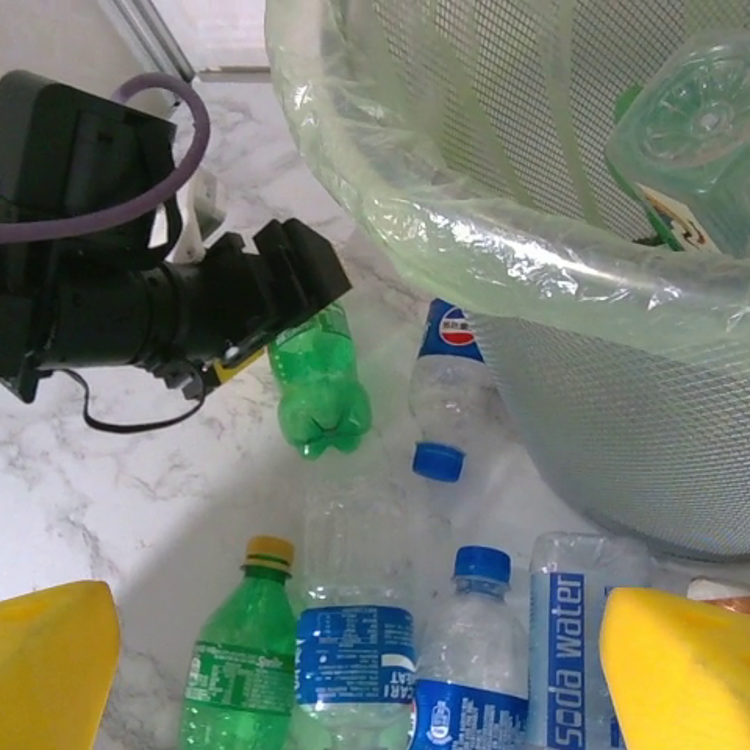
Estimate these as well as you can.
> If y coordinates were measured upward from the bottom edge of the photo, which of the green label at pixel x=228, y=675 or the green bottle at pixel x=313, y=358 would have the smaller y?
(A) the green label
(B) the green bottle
A
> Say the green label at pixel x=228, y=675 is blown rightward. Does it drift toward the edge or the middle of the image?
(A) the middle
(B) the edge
A
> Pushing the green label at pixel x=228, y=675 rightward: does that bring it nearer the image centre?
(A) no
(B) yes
B
